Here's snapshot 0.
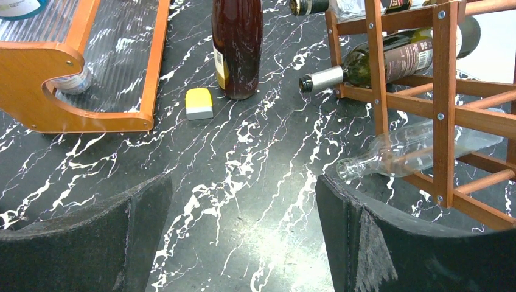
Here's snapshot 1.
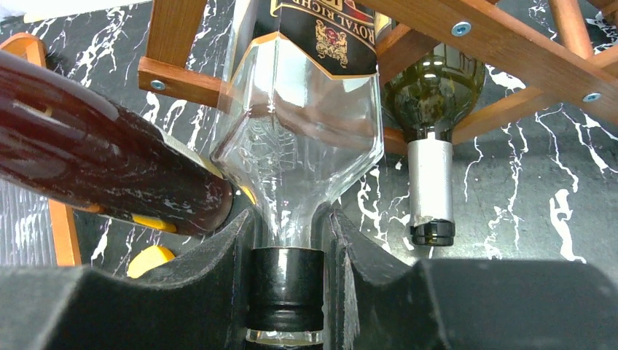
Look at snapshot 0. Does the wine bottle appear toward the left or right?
Right.
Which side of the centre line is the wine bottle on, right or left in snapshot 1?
Left.
